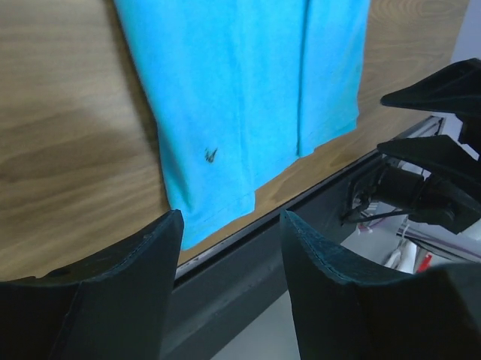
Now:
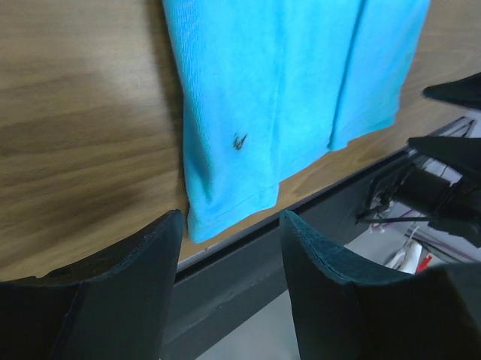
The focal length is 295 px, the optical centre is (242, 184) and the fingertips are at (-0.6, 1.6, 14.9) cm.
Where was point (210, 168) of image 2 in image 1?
[187, 180]
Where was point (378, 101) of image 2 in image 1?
[338, 109]
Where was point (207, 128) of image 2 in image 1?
[180, 145]
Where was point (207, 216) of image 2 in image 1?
[190, 223]
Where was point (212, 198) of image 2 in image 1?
[193, 207]
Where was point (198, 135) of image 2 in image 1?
[172, 152]
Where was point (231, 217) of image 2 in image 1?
[214, 223]
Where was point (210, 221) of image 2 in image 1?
[194, 228]
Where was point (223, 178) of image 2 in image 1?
[201, 188]
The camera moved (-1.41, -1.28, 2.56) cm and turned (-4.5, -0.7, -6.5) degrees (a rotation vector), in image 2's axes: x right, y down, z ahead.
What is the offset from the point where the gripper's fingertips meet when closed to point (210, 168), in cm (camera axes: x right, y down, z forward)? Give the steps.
Match in image 1: (187, 180)
Lens distortion: small
Without the rotation = (187, 180) rotated by (4.5, 0.7, 6.5) degrees = (193, 151)
Parallax in x = 193 - 210 = -17 px
Pixels from centre = 193 - 242 = -49 px
Depth = (focal length * move right - pixels from centre * move ahead) / parallax = (295 * (-1.41) - (-49) * 2.56) / (-17) = (-415.95 - (-125.44)) / (-17) = -290.51 / (-17) = 17.1 cm
Right of the camera = (x - centre x) * depth / focal length = (210 - 242) * 17.1 / 295 = -1.9 cm
Down from the camera = (y - centre y) * depth / focal length = (168 - 184) * 17.1 / 295 = -0.9 cm
From the fingertips = (right, down, depth) - fingertips = (-1.9, -0.9, 17.1) - (-0.6, 1.6, 14.9) = (-1.3, -2.5, 2.2) cm
Would the fingertips close on that exact spot? no
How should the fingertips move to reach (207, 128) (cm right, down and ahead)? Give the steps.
Match in image 1: (180, 145)
Lens distortion: small
Without the rotation = (180, 145) rotated by (4.5, 0.7, 6.5) degrees = (189, 115)
Parallax in x = 189 - 207 = -18 px
Pixels from centre = 189 - 242 = -53 px
Depth = (focal length * move right - pixels from centre * move ahead) / parallax = (295 * (-1.41) - (-53) * 2.56) / (-18) = (-415.95 - (-135.68)) / (-18) = -280.27 / (-18) = 15.6 cm
Right of the camera = (x - centre x) * depth / focal length = (207 - 242) * 15.6 / 295 = -1.9 cm
Down from the camera = (y - centre y) * depth / focal length = (128 - 184) * 15.6 / 295 = -3.0 cm
From the fingertips = (right, down, depth) - fingertips = (-1.9, -3.0, 15.6) - (-0.6, 1.6, 14.9) = (-1.3, -4.6, 0.7) cm
Would the fingertips close on that exact spot? no
